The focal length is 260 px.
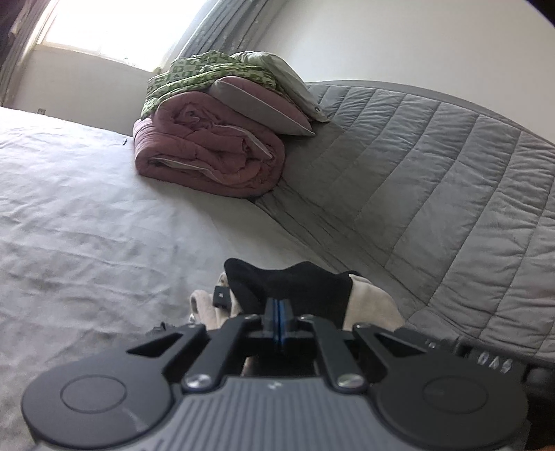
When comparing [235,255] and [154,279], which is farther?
[235,255]

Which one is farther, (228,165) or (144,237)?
(228,165)

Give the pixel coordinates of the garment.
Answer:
(295,288)

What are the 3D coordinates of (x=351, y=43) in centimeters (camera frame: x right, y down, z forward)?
(39.6, -103.0, 99.6)

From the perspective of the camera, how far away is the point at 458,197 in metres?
0.484

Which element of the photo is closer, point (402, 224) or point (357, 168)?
point (402, 224)

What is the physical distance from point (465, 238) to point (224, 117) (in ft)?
2.512

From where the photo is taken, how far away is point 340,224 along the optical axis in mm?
690

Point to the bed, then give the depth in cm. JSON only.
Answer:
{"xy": [87, 215], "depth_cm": 34.9}

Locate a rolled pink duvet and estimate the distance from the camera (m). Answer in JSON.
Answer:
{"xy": [208, 160], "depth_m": 0.781}

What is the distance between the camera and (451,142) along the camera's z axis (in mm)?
542

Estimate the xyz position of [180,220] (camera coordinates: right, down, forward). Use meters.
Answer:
(-0.194, -0.049, 0.511)

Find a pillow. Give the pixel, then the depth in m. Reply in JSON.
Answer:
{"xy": [257, 104], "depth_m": 0.750}

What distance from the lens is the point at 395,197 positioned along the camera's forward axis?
0.597 metres

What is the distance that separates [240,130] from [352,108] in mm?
433

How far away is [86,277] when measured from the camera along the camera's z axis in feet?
0.804

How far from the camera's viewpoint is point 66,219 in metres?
0.310

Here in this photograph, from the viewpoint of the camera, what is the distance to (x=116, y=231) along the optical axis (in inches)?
14.18

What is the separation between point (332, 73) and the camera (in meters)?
1.072

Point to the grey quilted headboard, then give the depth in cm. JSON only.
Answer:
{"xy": [434, 180], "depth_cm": 54.2}

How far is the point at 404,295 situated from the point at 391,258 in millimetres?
100

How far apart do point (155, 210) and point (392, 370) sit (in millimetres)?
534
